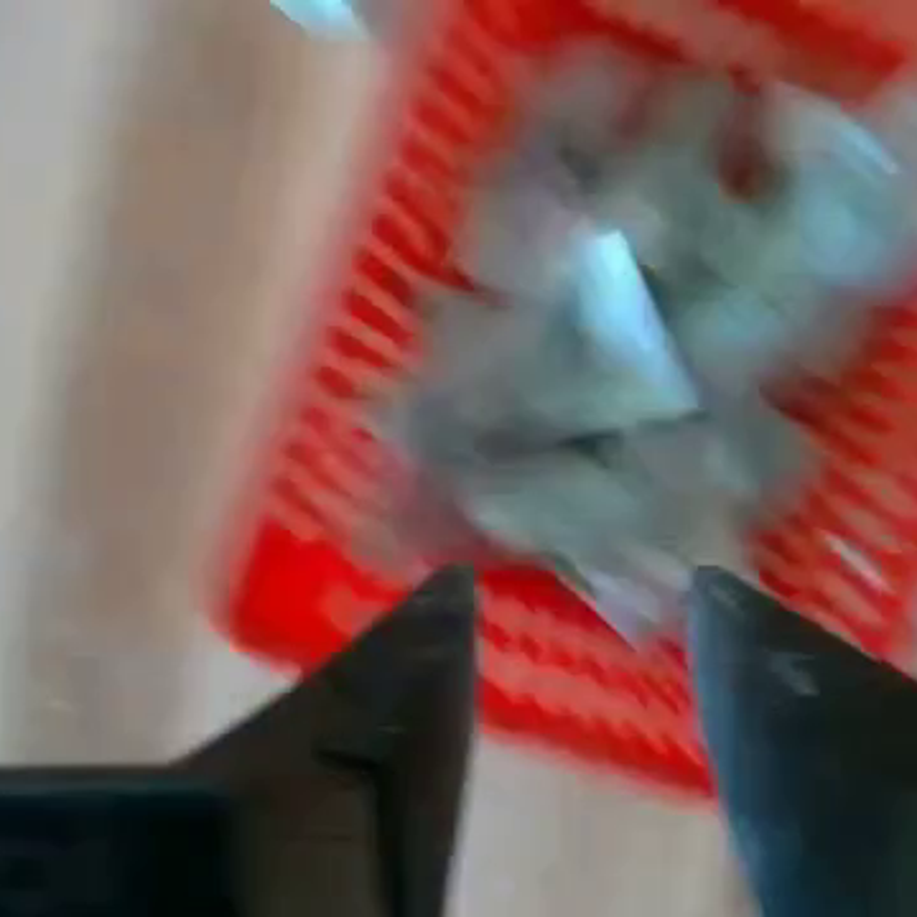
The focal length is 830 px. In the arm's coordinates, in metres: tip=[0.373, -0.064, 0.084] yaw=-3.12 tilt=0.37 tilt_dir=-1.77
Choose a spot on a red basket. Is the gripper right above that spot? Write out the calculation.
Red basket: pixel (592, 717)
Where the gripper would land: (547, 564)
Error right in the picture ≈ 0.006 m
Error up in the picture ≈ -0.026 m
Picture right, in the arm's axes = (cos(yaw), sin(yaw)) = (cos(-3.12), sin(-3.12)) = (-1.000, -0.022)
Picture up, in the arm's axes = (-sin(yaw), cos(yaw)) = (0.022, -1.000)
Move = error right · picture right + error up · picture up = 0.006 · (-1.000, -0.022) + (-0.026) · (0.022, -1.000) = (-0.007, 0.026) m
Target = tip + move = (0.373, -0.064) + (-0.007, 0.026) = (0.366, -0.038) m
Distance to move = √((-0.007)² + 0.026²) = 0.027 m
Lined up (within 0.02 m)? 0.027 ≥ 0.02, so no
